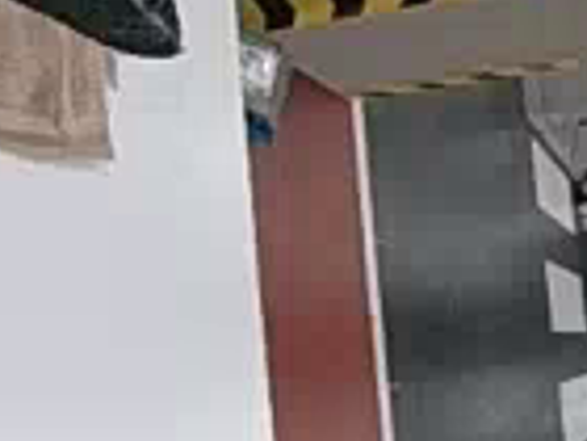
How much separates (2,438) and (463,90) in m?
4.683

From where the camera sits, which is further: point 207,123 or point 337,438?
point 337,438

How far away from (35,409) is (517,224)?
218.36 inches

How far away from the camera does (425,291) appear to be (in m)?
3.851

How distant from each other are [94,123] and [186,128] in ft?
0.310

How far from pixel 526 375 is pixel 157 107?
5154 mm

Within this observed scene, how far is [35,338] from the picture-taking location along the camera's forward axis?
0.473 metres

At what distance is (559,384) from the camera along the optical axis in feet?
20.978

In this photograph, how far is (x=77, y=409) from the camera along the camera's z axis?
1.601 ft

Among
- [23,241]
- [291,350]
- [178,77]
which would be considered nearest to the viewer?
[23,241]

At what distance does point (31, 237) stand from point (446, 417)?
11.623ft

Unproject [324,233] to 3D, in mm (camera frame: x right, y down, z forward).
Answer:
(110, 41, 2980)

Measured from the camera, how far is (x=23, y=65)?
1.570ft

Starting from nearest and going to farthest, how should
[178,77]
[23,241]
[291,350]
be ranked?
1. [23,241]
2. [178,77]
3. [291,350]

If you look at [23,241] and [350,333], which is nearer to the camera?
[23,241]

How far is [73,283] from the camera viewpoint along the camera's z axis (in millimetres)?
502

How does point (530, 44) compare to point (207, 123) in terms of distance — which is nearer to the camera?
point (207, 123)

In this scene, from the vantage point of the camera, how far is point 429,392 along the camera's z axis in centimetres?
369.7

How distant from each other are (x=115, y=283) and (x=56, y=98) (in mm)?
100

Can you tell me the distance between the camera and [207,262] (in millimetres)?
612

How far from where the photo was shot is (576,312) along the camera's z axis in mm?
7530

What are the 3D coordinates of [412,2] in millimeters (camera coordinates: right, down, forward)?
(304, -548, 2325)

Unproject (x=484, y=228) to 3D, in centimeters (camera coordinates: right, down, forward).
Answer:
(104.3, 4.1, 495.6)
